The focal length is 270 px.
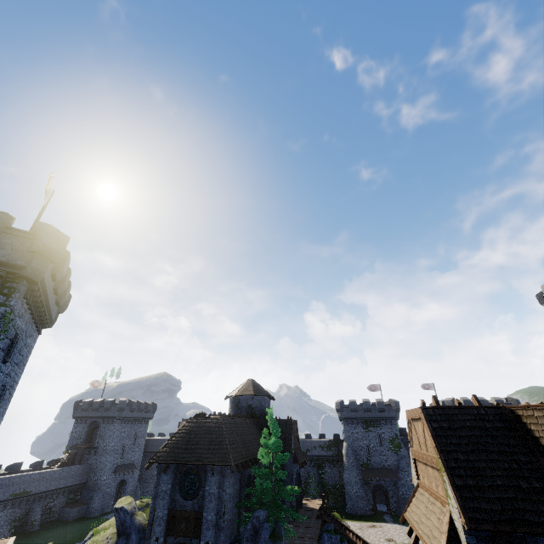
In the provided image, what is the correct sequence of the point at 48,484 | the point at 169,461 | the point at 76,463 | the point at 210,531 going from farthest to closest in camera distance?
the point at 76,463 > the point at 48,484 > the point at 169,461 > the point at 210,531

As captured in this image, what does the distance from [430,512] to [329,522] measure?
24090mm

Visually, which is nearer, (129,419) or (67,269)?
(67,269)

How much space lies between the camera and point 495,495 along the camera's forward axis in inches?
325

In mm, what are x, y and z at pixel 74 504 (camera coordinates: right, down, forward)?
(-32377, 38087, 44562)

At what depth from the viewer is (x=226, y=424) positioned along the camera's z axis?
78.7 ft

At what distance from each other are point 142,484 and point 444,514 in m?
69.5

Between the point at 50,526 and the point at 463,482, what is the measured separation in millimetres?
57368

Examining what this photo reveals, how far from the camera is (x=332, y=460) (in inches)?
2066

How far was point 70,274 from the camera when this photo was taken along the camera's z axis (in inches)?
802

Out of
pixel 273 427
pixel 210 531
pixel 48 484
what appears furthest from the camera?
pixel 48 484

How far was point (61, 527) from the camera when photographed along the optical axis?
3906 centimetres

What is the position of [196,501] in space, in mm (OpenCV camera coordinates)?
(-5549, 16896, 20062)

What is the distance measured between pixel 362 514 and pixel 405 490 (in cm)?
805

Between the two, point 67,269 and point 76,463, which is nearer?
point 67,269

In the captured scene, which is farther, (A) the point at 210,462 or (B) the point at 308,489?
(B) the point at 308,489

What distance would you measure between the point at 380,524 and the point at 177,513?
1421 inches

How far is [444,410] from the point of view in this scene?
10805 millimetres

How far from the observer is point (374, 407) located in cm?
5206

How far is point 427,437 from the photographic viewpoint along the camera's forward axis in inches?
427

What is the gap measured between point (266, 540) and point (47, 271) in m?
21.9

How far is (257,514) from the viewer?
63.1 ft

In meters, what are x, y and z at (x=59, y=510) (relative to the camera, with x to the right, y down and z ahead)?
(-33.26, 37.39, 42.66)
